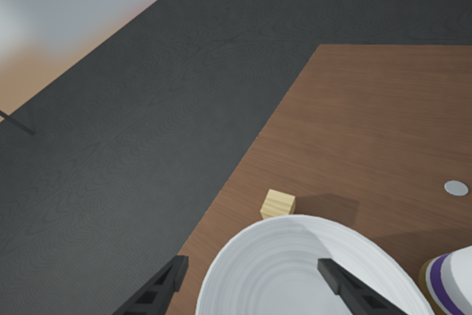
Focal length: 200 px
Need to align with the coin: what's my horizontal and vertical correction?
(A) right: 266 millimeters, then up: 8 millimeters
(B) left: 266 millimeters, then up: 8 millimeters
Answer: (A)
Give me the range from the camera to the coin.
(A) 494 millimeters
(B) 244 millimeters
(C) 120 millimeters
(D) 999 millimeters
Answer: (B)
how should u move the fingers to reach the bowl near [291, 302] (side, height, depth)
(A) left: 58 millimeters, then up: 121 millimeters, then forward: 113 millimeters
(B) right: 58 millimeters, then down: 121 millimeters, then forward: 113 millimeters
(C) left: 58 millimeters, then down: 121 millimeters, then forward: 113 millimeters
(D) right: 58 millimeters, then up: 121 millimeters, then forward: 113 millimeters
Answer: (B)
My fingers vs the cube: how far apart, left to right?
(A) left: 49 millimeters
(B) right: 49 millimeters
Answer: (B)
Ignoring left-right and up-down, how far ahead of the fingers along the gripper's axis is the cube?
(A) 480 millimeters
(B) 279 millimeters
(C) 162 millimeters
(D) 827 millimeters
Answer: (C)
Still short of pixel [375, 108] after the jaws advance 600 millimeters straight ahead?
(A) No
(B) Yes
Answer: (A)
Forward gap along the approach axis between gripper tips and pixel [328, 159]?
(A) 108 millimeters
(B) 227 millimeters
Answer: (B)
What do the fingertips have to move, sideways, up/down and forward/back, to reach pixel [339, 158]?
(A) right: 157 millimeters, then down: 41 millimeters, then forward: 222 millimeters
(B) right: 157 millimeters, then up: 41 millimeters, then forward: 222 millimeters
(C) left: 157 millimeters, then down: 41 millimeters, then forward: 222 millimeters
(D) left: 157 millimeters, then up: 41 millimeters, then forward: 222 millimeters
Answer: (B)
